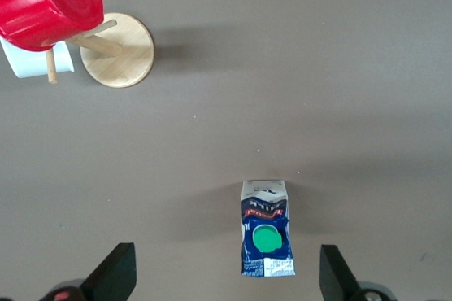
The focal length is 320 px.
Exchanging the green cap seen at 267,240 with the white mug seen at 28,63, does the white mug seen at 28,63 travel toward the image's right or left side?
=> Right.
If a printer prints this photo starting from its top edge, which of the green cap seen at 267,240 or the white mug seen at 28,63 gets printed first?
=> The white mug.
